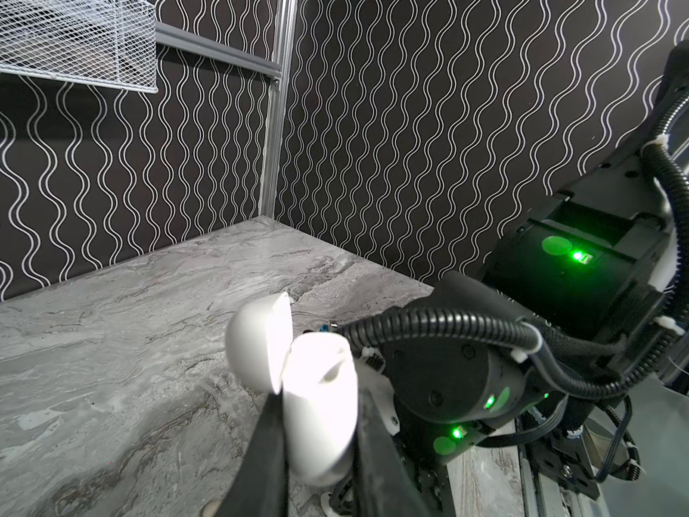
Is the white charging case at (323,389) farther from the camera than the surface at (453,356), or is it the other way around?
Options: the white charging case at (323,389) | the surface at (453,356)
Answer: the surface at (453,356)
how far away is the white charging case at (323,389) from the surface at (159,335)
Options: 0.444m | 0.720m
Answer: 0.444m
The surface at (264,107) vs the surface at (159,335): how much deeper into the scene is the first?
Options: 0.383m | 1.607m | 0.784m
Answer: 0.383m
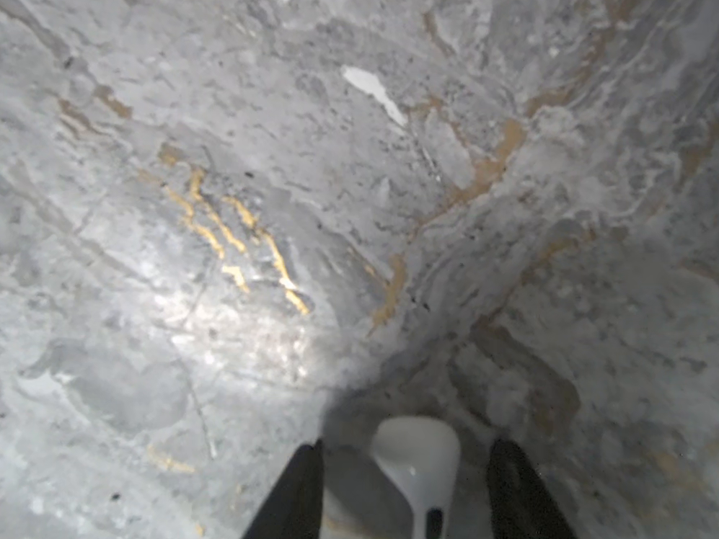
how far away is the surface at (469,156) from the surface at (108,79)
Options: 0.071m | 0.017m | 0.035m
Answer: 0.071m
